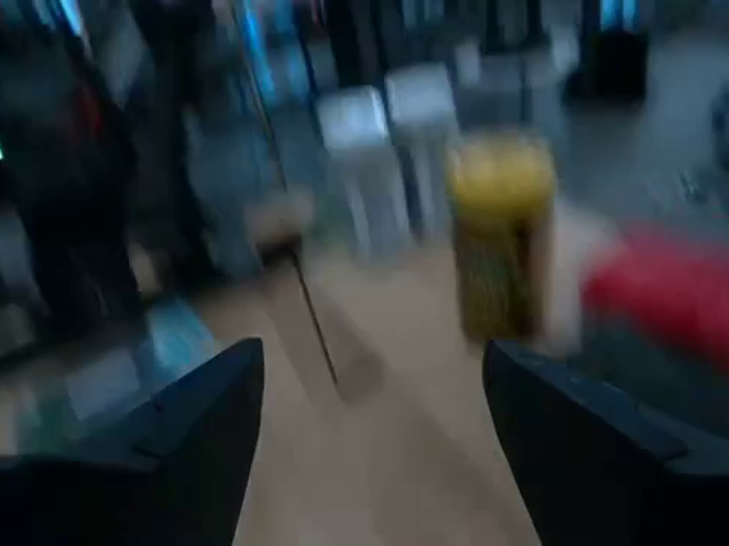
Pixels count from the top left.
wrist cam up-down from the gripper axis to the yellow-lidded jar located at (500, 164)	Up by 2.3cm.
the yellow-lidded jar located at (500, 164) left-right relation to gripper	Right.
the yellow-lidded jar located at (500, 164) camera range	23.1cm.
